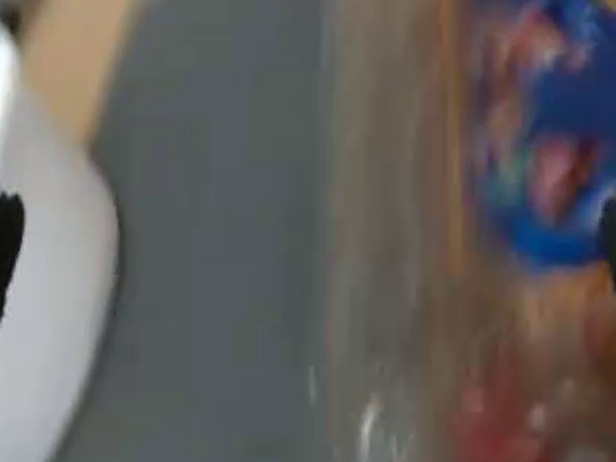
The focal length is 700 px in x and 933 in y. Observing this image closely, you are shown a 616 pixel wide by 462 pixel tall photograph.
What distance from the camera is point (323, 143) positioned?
1.019 feet

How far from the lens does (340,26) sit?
0.335 m

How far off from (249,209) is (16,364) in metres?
0.121

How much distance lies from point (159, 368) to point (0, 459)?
0.085 m

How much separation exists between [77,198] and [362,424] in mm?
194

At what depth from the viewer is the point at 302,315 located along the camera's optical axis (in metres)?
0.278

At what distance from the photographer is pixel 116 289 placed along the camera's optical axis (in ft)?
1.241

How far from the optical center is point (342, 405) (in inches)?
9.71

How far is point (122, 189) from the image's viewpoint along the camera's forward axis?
42.1cm

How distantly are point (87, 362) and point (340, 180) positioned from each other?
0.151 meters

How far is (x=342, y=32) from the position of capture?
1.089 ft

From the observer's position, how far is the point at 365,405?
24.0cm

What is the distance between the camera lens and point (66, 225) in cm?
34.2

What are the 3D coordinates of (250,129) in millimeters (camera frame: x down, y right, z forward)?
(-39, -30, 353)

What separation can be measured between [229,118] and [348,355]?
15.3cm

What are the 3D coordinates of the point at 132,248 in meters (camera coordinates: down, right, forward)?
(0.007, -0.099, 0.385)

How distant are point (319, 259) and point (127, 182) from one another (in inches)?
7.14

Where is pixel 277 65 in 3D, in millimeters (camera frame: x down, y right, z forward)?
(-65, -16, 361)
